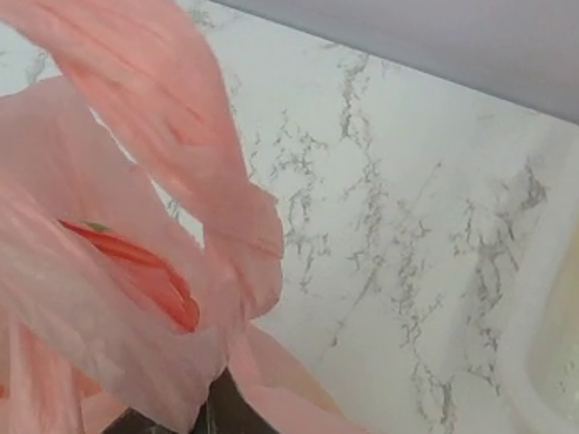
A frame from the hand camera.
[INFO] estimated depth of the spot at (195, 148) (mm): 93
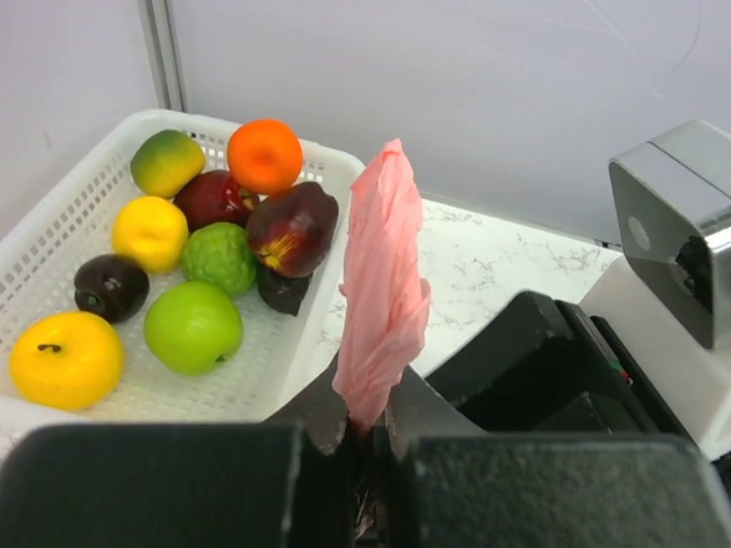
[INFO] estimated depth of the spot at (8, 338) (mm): 394
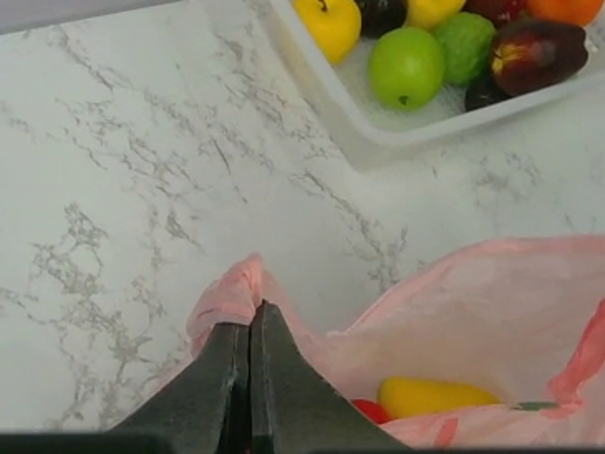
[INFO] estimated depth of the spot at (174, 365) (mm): 528
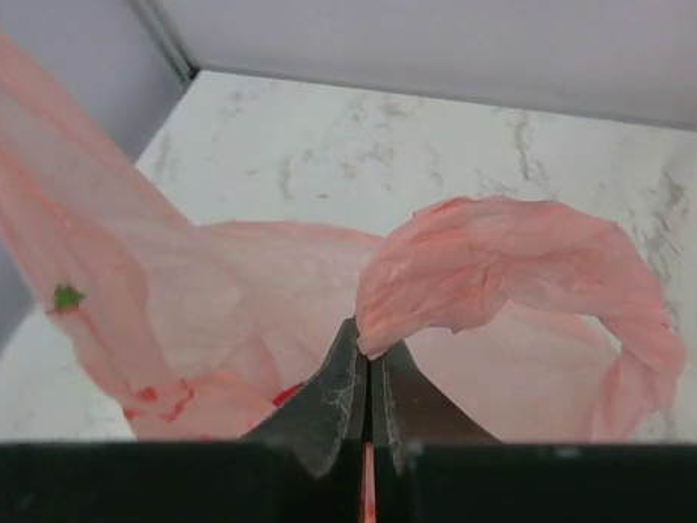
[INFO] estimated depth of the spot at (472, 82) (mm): 705
